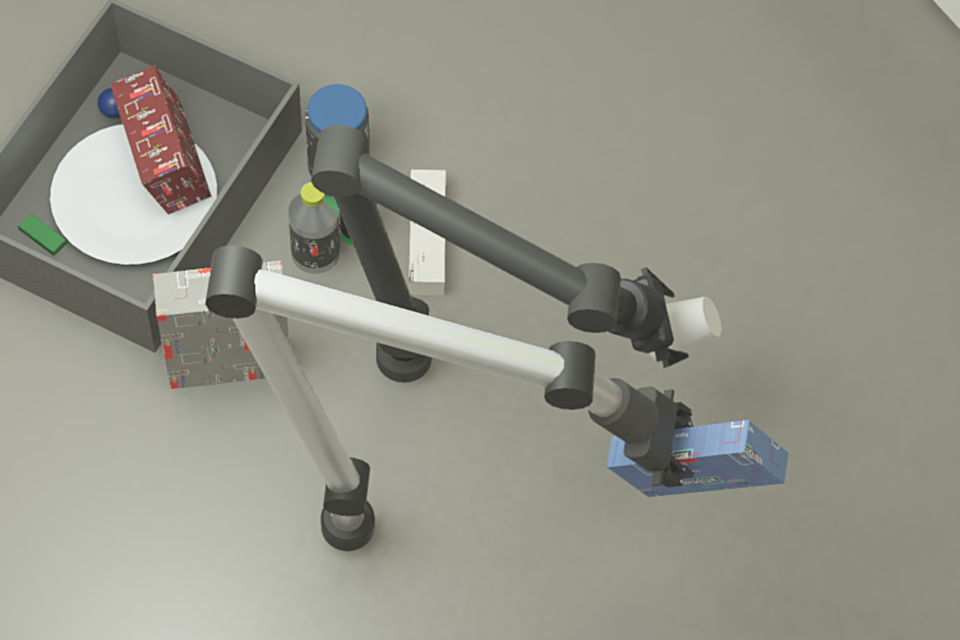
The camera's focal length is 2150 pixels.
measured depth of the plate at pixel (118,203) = 3.0 m.
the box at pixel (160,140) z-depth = 2.9 m.
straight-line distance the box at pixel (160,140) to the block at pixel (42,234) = 0.2 m.
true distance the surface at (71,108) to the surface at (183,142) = 0.2 m.
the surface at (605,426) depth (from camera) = 2.4 m.
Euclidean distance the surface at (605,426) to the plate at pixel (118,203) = 0.9 m.
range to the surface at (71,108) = 3.0 m.
